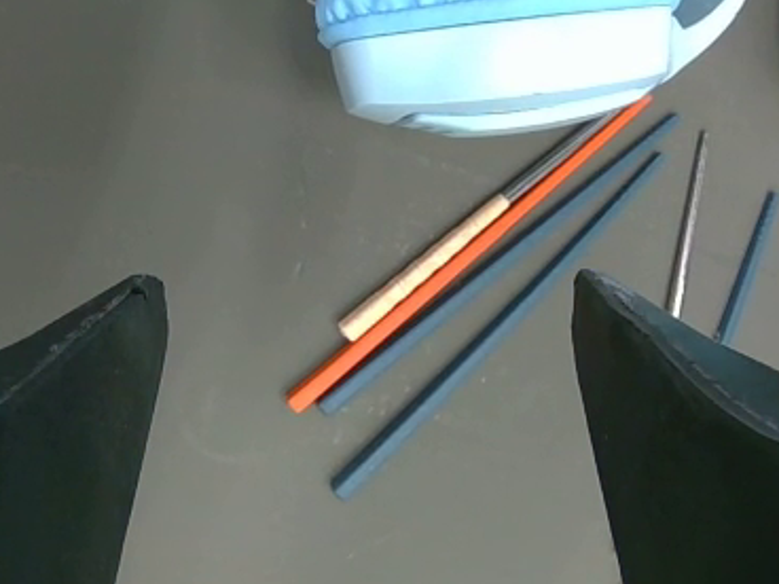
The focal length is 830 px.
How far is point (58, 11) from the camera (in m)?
0.27
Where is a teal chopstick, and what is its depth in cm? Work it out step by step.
Location: (449, 379)
Endpoints: (336, 494), (655, 171)
Span in pixels = √((655 − 336)² + (494 − 171)²) = 454 px
Physical span ≈ 18.1 cm
Depth = focal length × physical span / span in pixels = 830 × 18.1 / 454 = 33.1 cm
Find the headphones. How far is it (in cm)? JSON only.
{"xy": [515, 30], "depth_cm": 22.1}
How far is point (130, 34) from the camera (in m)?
0.28
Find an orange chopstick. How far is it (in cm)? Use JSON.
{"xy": [322, 379], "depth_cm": 29.8}
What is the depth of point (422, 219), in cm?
31.2
